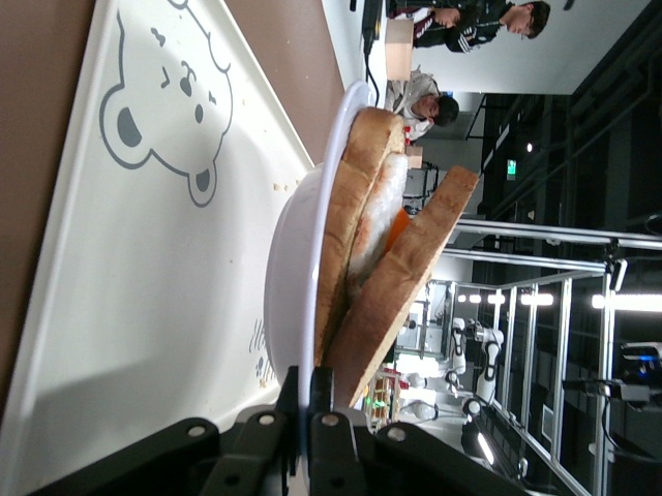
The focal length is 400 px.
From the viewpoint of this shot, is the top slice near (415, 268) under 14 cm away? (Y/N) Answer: N
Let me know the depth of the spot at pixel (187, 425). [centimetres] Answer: 11.2 cm
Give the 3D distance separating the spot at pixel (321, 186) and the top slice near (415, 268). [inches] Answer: 2.2 in
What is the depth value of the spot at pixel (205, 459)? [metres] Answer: 0.107 m
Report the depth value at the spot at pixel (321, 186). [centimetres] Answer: 14.8 cm
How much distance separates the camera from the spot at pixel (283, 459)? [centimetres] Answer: 11.5 cm
